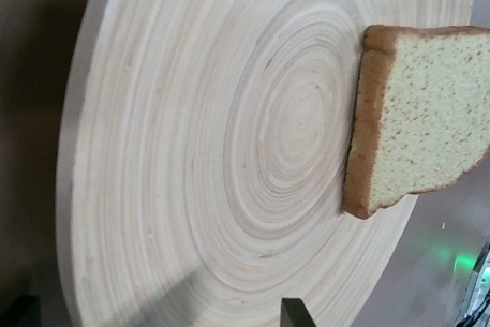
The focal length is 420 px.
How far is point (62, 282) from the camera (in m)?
0.102
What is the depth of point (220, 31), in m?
0.141
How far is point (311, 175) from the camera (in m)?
0.235
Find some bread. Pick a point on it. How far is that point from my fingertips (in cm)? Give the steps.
Where the fingertips would meet: at (161, 307), depth ≈ 16.4 cm
Bread: at (435, 86), depth ≈ 24.5 cm
Ahead = object depth - fingertip depth = 24.5 - 16.4 = 8.1 cm
Right of the fingertips ≈ 15.8 cm
Down from the fingertips ≈ -10.0 cm
Distance = √(ahead² + right² + down²) = √(8.1² + 15.8² + (-10.0)²) = 20.4 cm
